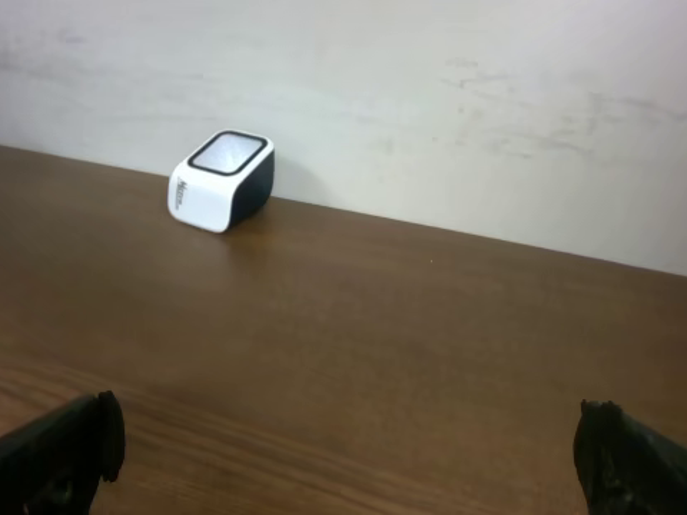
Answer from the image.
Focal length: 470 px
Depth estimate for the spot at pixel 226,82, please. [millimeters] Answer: 597 millimeters.
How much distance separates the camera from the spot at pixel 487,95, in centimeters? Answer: 53.2 centimeters.
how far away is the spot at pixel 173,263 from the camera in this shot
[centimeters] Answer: 47.5 centimeters.
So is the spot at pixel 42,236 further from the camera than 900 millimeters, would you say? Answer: No.
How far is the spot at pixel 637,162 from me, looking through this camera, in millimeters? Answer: 530 millimeters.
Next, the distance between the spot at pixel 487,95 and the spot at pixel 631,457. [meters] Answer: 0.519 meters.
